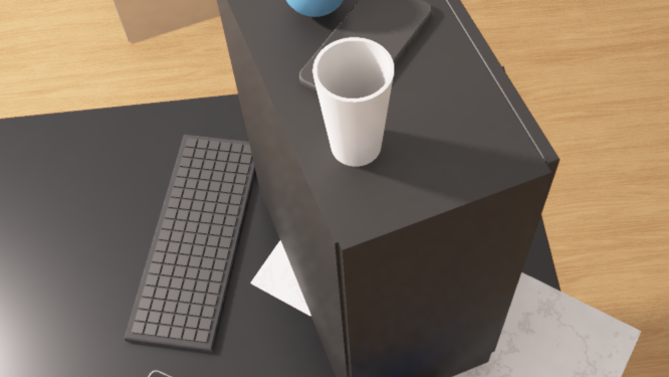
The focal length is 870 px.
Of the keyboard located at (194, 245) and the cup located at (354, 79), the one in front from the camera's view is the cup.
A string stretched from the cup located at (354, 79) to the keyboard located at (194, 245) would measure 0.63 m.
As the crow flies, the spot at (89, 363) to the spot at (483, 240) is 0.67 m.
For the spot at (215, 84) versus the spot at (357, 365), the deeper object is the spot at (215, 84).
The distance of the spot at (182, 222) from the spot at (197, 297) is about 0.13 m.
